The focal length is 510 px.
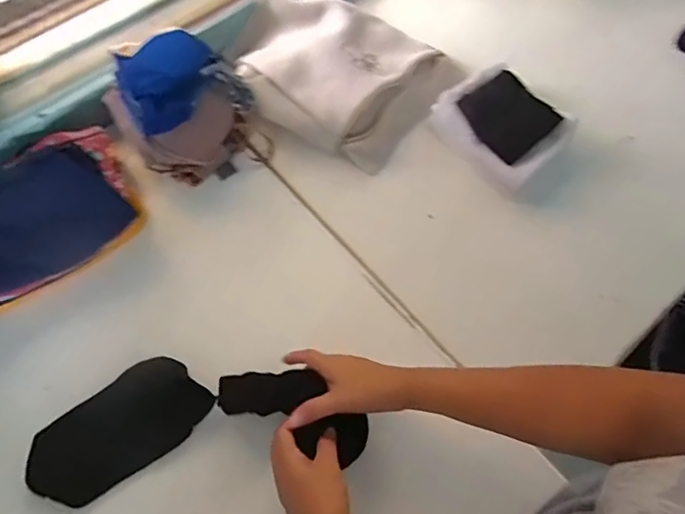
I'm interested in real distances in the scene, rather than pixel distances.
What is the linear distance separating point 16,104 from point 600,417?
0.738m

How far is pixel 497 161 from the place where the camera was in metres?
0.666

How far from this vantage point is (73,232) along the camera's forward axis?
1.976ft

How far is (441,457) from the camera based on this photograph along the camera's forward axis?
23.57 inches

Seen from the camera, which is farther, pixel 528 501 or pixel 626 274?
pixel 626 274

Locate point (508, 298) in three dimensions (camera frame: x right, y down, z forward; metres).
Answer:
(0.257, 0.065, 0.781)

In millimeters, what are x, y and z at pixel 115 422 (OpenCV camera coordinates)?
(-248, 181, 552)

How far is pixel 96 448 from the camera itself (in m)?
0.547

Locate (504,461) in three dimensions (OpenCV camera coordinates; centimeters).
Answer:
(18.9, 23.9, 59.0)

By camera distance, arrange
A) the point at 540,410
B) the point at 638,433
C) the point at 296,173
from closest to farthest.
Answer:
the point at 638,433 → the point at 540,410 → the point at 296,173

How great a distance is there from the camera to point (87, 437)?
1.800ft

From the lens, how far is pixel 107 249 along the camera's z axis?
24.34 inches

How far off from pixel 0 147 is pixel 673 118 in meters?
0.958

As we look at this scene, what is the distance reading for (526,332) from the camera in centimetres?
78.7

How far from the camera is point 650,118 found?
0.801 m

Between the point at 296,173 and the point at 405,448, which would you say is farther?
the point at 296,173

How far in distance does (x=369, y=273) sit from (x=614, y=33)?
59.5 cm

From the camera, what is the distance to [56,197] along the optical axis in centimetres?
58.7

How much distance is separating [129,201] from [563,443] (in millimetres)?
540

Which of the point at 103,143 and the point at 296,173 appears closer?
the point at 103,143

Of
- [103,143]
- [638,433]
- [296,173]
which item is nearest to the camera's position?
[638,433]

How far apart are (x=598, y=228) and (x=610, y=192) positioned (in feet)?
0.176

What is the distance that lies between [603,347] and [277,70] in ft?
2.047
